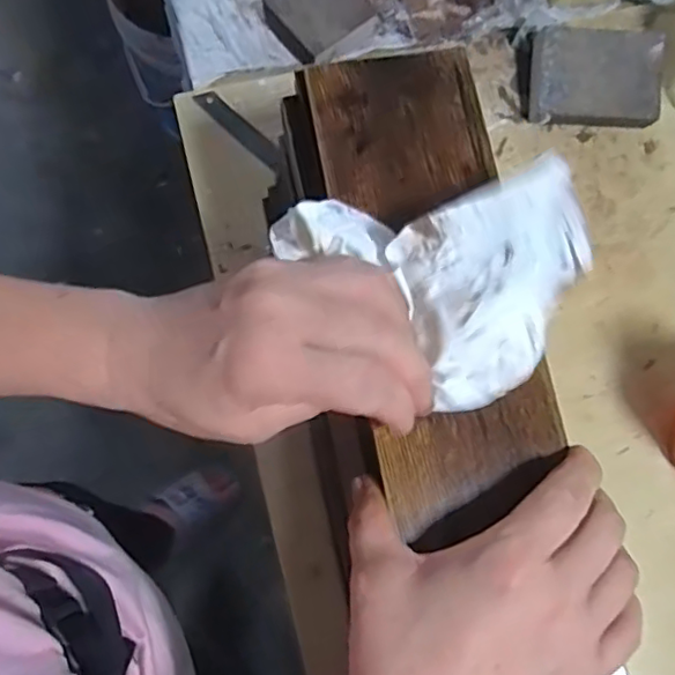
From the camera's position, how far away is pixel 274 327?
25.5 cm

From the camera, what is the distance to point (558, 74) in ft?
1.753

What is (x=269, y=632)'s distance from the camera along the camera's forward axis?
1184mm

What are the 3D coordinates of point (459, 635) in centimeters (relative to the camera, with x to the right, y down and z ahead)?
(4.4, 10.8, 24.3)

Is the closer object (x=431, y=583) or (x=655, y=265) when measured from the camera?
(x=431, y=583)

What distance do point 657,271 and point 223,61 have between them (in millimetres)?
392

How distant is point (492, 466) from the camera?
303mm

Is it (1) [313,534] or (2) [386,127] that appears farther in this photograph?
(1) [313,534]

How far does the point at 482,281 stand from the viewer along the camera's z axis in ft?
0.932

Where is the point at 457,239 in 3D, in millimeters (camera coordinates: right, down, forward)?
(50, -41, 287)

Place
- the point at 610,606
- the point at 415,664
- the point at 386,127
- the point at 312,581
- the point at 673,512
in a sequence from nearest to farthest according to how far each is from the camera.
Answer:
the point at 415,664 → the point at 610,606 → the point at 386,127 → the point at 312,581 → the point at 673,512

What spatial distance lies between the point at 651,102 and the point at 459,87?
0.267 meters

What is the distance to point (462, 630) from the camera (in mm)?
244

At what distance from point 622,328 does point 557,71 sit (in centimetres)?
20.6

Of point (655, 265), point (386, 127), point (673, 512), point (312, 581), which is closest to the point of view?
point (386, 127)

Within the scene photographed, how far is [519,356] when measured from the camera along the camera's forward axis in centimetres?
29.9

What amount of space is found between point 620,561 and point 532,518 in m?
0.049

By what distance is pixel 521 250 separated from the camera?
0.280 m

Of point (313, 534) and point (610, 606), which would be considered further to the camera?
point (313, 534)

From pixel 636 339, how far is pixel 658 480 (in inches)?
4.17

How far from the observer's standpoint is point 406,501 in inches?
11.59

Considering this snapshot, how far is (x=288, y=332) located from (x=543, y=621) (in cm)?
14.4

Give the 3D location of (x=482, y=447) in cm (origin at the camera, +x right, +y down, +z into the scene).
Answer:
(6.5, 5.0, 30.5)
